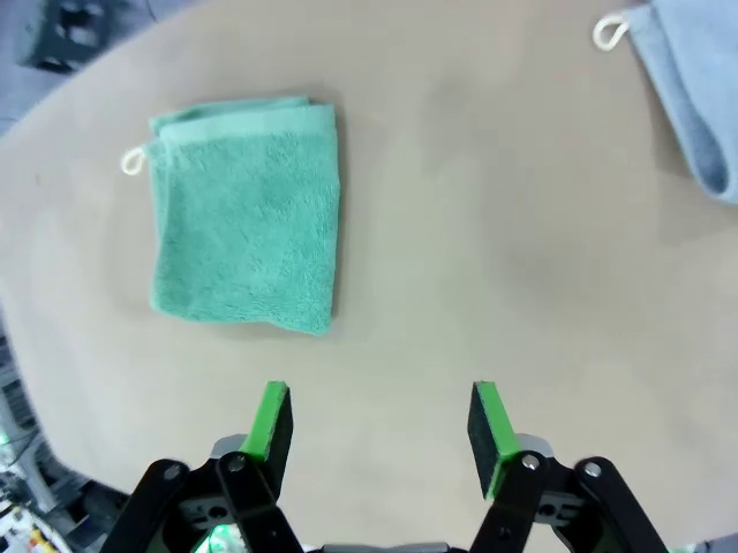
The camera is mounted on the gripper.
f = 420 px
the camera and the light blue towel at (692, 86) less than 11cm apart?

no

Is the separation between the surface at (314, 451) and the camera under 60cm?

yes

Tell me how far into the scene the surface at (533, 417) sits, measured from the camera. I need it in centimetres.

That's 31.9cm.

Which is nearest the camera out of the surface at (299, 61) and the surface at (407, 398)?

The surface at (299, 61).

